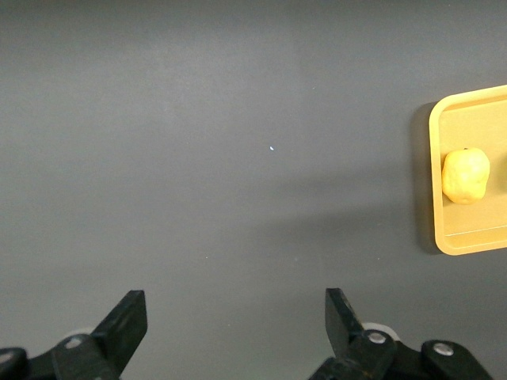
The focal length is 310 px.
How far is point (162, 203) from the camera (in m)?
0.53
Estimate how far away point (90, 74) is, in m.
0.48
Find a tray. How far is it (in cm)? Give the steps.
Location: (467, 119)
Edges: (468, 93), (468, 252)
Span in the image = 252 - 93 = 159 px
Real span ≈ 26.2 cm
Distance from the camera = focal length * real span / span in the image = 310 * 26.2 / 159 = 51.1 cm
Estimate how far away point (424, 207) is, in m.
0.52
